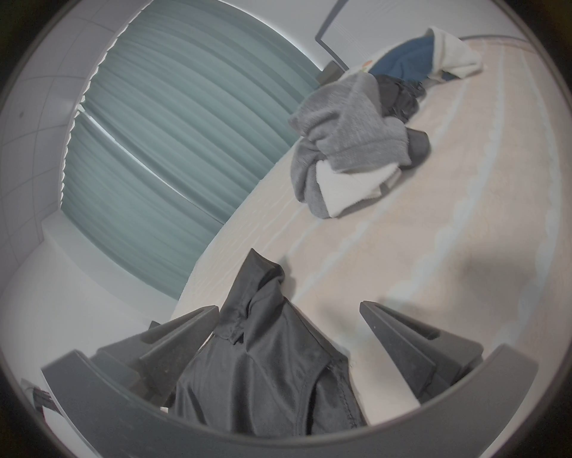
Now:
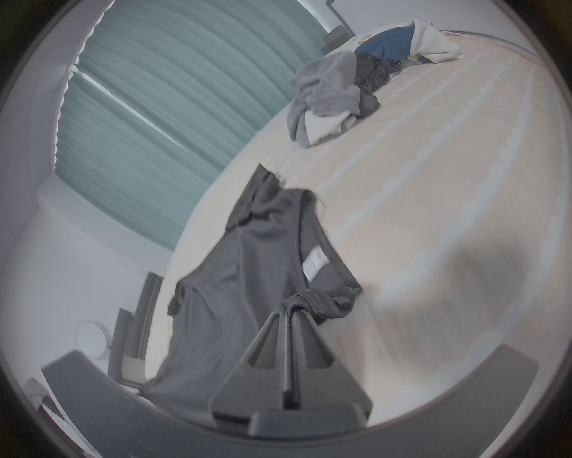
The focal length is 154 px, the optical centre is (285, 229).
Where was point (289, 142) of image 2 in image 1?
[295, 202]
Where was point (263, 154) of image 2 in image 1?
[265, 214]
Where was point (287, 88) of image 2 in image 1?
[286, 133]
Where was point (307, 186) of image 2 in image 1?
[336, 308]
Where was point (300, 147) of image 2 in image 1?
[313, 215]
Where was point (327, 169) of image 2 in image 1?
[373, 279]
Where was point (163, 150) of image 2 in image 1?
[166, 198]
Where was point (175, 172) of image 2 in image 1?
[179, 221]
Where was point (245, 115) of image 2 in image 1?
[246, 163]
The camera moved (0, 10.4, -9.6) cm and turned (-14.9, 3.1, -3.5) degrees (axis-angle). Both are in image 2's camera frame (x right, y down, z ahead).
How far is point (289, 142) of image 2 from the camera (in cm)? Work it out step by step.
In image 1: (295, 202)
Lens distortion: too large to triangulate
Depth ≈ 39.7 cm
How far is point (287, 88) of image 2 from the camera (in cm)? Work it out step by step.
In image 1: (286, 133)
Lens distortion: too large to triangulate
Depth ≈ 104.6 cm
